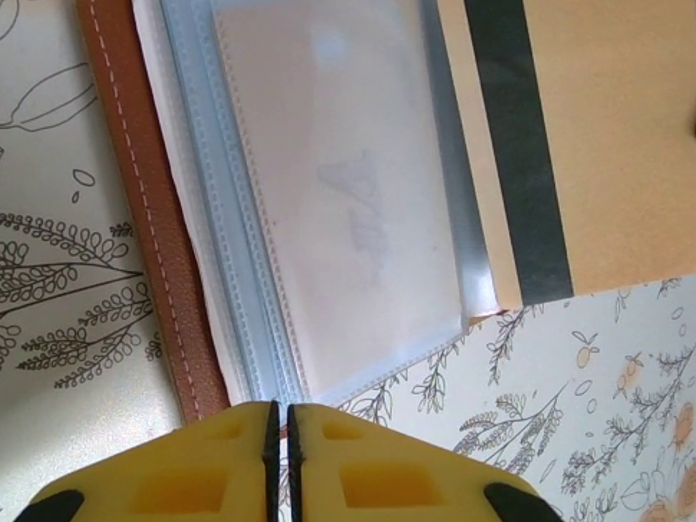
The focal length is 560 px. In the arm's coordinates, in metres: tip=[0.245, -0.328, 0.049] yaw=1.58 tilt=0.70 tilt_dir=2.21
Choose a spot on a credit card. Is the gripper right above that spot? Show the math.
Credit card: at (613, 95)
Going straight down, the gripper lands at: (212, 385)
Error right in the picture ≈ 0.088 m
Error up in the picture ≈ 0.061 m
Picture right, in the arm's axes = (cos(yaw), sin(yaw)) = (cos(1.58), sin(1.58)) = (-0.009, 1.000)
Picture up, in the arm's axes = (-sin(yaw), cos(yaw)) = (-1.000, -0.009)
Move = error right × picture right + error up × picture up = 0.088 × (-0.009, 1.000) + 0.061 × (-1.000, -0.009) = (-0.062, 0.087) m
Target = tip + move = (0.245, -0.328) + (-0.062, 0.087) = (0.183, -0.241) m
Length of the move = √((-0.062)² + 0.087²) = 0.107 m
Lined up (within 0.02 m)? 0.107 ≥ 0.02, so no
